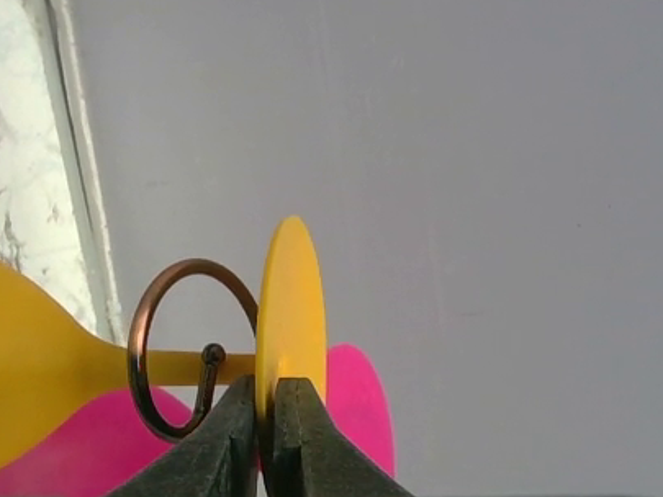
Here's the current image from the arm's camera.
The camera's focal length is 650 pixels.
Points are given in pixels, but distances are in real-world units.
- Between pixel (223, 36) and pixel (400, 216), what's the distance? Tell me briefly.
- ~8.1 inches
- How much distance separates the camera from pixel (61, 259)? Answer in a sentence.
- It's roughly 21.4 inches from the lens.
- What's the camera's distance to pixel (485, 448)? Tell me briefly.
- Approximately 19.9 inches.
- Where along the depth axis is pixel (501, 340), counting from the camera? Tell me briefly.
- About 19.3 inches from the camera.
- What's the camera's distance to pixel (400, 216)? Tell me briefly.
- Approximately 19.9 inches.
- Please tell me the depth of pixel (454, 203) as seen from the camera. Tell me briefly.
- Approximately 19.2 inches.
